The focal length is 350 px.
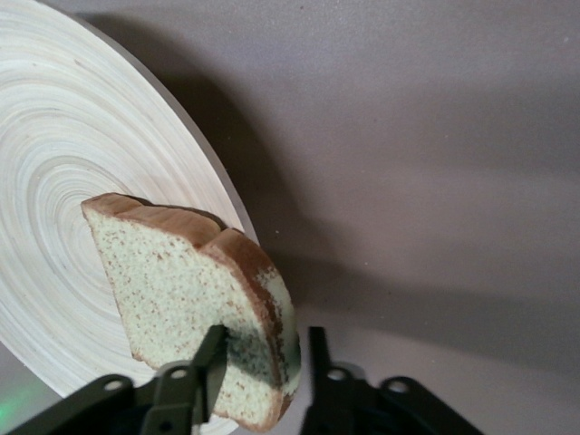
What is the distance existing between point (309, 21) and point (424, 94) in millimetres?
56

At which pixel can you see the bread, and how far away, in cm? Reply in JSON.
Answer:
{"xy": [182, 281], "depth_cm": 16.4}

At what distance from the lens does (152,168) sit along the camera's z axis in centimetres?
18.4

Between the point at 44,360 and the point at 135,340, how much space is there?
0.454ft

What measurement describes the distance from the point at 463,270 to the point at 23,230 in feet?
1.00

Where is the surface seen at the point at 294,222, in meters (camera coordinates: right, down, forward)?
(0.001, 0.002, 0.186)

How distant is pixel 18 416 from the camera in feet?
1.59

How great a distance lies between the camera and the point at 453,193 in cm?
14.9

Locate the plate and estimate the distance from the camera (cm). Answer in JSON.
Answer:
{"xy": [53, 180], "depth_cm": 23.4}

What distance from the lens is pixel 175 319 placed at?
0.18m

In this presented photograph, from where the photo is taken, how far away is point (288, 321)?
144 mm

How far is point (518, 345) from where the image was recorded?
0.16 meters

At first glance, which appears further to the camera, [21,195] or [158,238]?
[21,195]

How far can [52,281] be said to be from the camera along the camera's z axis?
0.921ft

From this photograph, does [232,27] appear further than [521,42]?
Yes

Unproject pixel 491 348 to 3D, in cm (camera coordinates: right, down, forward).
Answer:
(9.8, 6.3, 17.0)

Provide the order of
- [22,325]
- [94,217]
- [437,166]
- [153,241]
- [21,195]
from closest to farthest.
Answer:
1. [437,166]
2. [153,241]
3. [94,217]
4. [21,195]
5. [22,325]

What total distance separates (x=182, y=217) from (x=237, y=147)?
4.6 centimetres

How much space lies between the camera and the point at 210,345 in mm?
141
